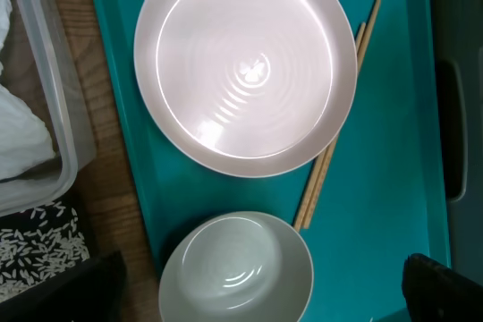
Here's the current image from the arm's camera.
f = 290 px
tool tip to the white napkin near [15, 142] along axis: 11.7 centimeters.
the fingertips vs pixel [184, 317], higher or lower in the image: Higher.
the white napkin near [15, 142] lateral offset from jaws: 17.7 centimeters left.
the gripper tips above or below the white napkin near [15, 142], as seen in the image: Below.
